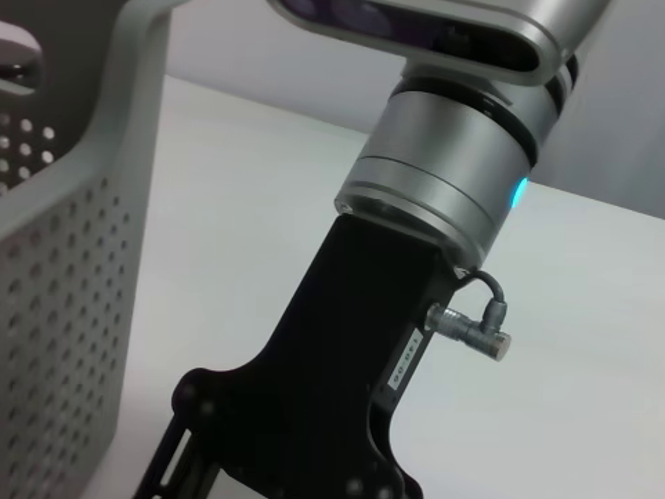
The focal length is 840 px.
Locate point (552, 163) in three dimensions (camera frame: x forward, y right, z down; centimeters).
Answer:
(80.8, 21.1, -8.2)

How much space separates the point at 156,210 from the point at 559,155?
422mm

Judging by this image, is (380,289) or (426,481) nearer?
(380,289)

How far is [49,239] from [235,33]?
580 mm

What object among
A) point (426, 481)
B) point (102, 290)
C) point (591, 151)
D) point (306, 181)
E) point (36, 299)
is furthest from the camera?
point (591, 151)

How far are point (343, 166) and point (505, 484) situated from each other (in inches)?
13.99

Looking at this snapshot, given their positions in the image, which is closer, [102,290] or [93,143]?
[93,143]

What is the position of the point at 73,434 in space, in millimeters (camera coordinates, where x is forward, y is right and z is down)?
(293, -89, 64)

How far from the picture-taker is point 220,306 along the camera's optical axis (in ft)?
1.528

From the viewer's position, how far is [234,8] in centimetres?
76.6

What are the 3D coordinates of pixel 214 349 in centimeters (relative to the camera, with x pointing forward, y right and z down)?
(43.0, -6.0, 5.1)

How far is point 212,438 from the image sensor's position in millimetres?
247

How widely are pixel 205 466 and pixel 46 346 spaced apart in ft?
0.191

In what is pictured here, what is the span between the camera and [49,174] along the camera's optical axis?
216 millimetres

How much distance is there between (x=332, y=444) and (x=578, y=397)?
0.260 metres

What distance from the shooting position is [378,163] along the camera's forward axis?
0.263 m

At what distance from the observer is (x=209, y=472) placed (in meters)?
0.255

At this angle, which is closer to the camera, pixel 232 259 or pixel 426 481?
pixel 426 481

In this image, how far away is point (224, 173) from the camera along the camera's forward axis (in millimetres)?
625

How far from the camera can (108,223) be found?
0.268 meters

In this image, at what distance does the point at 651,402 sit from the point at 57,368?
13.35 inches

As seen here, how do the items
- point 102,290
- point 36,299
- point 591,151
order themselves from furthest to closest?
point 591,151
point 102,290
point 36,299

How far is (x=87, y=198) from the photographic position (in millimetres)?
246
